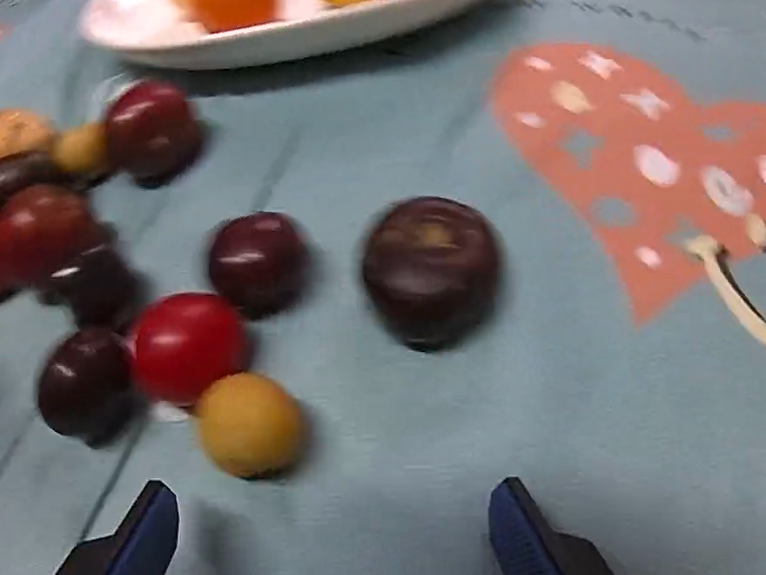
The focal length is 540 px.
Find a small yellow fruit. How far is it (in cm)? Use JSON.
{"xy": [251, 427], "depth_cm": 12.2}
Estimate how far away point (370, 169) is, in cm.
17.9
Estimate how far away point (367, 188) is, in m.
0.175
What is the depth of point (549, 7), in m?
0.218
